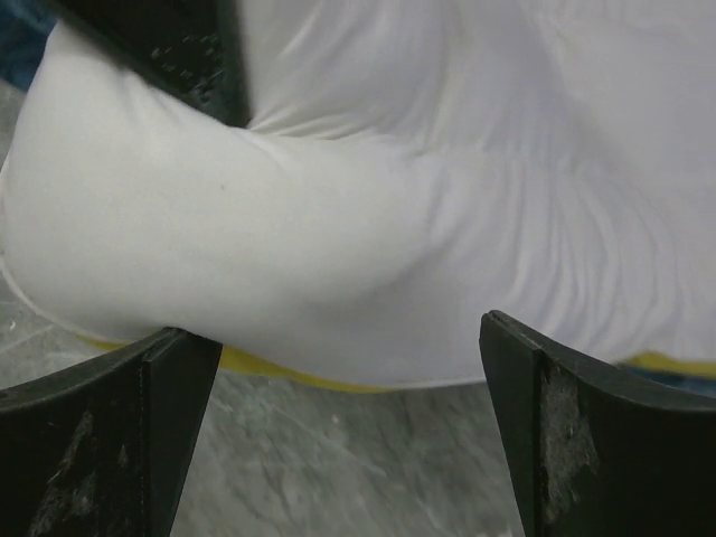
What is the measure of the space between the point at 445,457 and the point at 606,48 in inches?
11.48

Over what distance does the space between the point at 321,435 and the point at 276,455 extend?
0.030 meters

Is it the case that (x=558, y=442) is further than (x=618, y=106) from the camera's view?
No

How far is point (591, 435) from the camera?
81mm

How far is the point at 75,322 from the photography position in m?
0.127

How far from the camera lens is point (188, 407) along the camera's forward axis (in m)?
0.123

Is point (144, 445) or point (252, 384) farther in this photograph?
point (252, 384)

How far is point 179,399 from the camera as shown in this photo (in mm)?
117

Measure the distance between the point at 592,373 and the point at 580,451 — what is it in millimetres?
15

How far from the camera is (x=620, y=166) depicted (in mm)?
277

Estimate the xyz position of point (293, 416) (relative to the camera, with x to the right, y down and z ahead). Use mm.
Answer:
(-47, 97, 282)

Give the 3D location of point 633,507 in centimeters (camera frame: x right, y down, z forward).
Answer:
(4.3, 3.9, 7.0)

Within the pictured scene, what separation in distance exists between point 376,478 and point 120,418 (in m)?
0.221

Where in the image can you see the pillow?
[393, 203]

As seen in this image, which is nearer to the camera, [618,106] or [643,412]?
[643,412]

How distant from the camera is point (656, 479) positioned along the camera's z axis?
65 millimetres

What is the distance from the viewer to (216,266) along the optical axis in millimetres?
122

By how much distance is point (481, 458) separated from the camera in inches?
11.38
